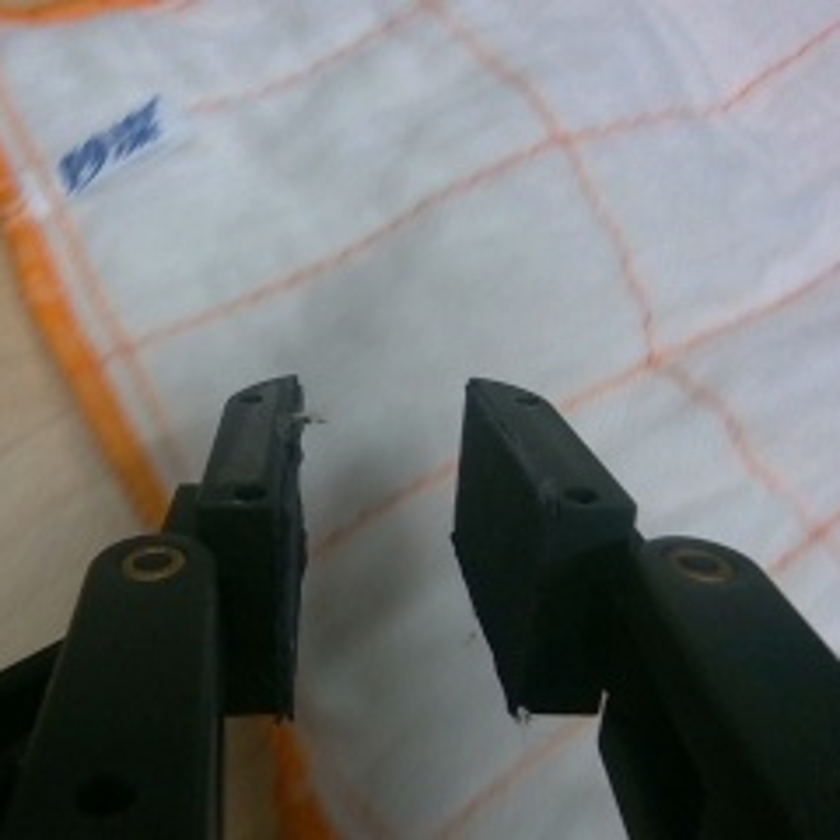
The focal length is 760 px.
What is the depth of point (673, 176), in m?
0.16
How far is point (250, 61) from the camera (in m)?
0.17
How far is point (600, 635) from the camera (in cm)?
7.6
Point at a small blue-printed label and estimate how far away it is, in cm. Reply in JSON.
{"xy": [113, 148], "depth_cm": 15.4}
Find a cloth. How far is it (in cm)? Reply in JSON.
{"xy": [673, 211], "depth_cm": 15.6}
